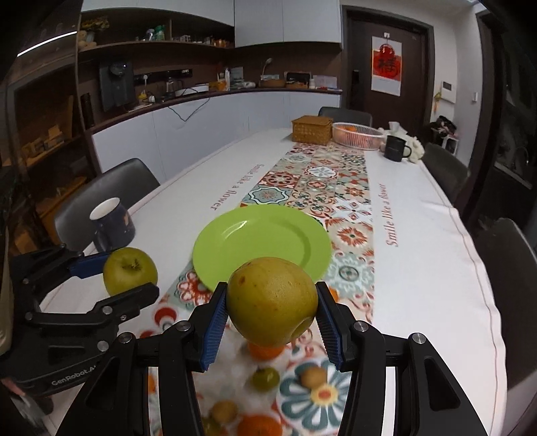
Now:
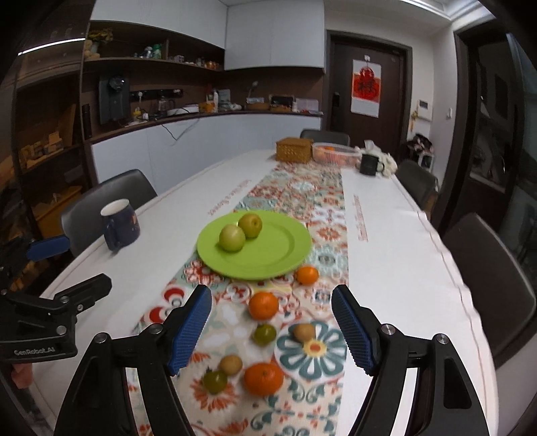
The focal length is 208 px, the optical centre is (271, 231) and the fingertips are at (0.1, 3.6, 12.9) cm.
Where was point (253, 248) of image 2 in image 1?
[260, 255]
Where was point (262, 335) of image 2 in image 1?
[263, 382]
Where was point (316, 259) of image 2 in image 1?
[337, 273]
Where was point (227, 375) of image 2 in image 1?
[219, 423]
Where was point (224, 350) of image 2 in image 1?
[218, 390]
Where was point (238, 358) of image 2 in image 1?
[233, 404]
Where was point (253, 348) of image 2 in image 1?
[252, 392]
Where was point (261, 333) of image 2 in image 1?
[261, 379]
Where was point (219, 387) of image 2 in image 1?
[210, 434]
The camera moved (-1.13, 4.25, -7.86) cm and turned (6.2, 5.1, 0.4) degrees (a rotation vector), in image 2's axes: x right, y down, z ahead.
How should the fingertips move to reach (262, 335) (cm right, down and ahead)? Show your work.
Same point in image 1: (263, 382)
Lens distortion: too large to triangulate
Depth ≈ 22.4 cm
Right of the camera ≈ -1.1 cm
Down from the camera ≈ 12.5 cm
Offset = (right, down, depth) − fingertips = (-1.1, 12.5, 22.4) − (0.1, 3.6, 12.9) = (-1.2, 8.9, 9.5) cm
Is that point where the fingertips would close? no
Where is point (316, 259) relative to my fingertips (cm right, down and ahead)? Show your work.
Same point in image 1: (337, 273)
Lens distortion: small
Corrected for the turn = (337, 273) rotated by (-6.2, -5.1, -0.4) degrees = (319, 295)
Disparity in y = 295 − 259 = 36 px
Pixels from centre = 295 − 231 = 64 px
Depth = (focal length × move down − pixels from centre × move ahead) / disparity = (208 × 4.25 − 64 × (-7.86)) / 36 = (884 − (-503.04)) / 36 = 1387.04 / 36 = 38.5 cm
Right of the camera ≈ 8.6 cm
Down from the camera ≈ 5.4 cm
Offset = (right, down, depth) − fingertips = (8.6, 5.4, 38.5) − (0.1, 3.6, 12.9) = (8.5, 1.8, 25.6) cm
Is that point where the fingertips would close? no
